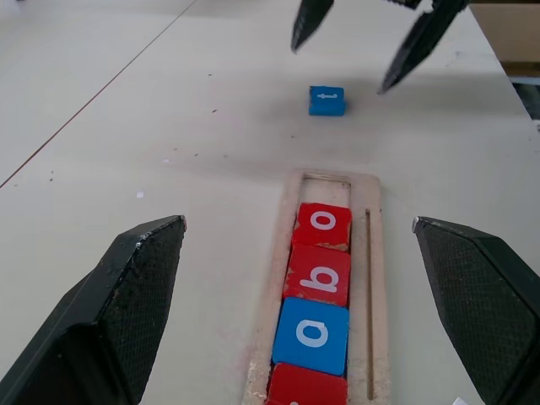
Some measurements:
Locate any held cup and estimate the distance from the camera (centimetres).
I can't spot any held cup.
Is point 25,153 nearer to the camera than the blue block located at 311,335, or the other way round?
the blue block located at 311,335
Estimate how far point 301,84 lies from point 229,116 in the physical scene. No need to be exact.
8 centimeters
